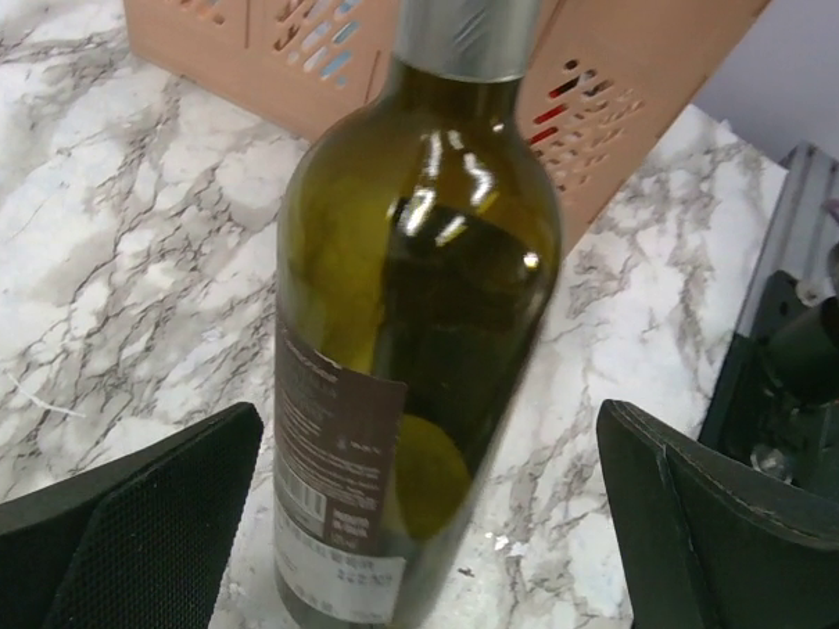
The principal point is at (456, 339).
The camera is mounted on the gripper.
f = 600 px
What move, in millimeters along the camera axes (x right, y up, z backward), would bring the gripper's fingertips exactly to the bottle?
(-1, 45, 21)

Describe the white label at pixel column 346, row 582's position with the gripper's fingertips as the reference point: three values x, y, z in millimeters, camera axes x right, y up, z backward.
(-29, -60, -46)

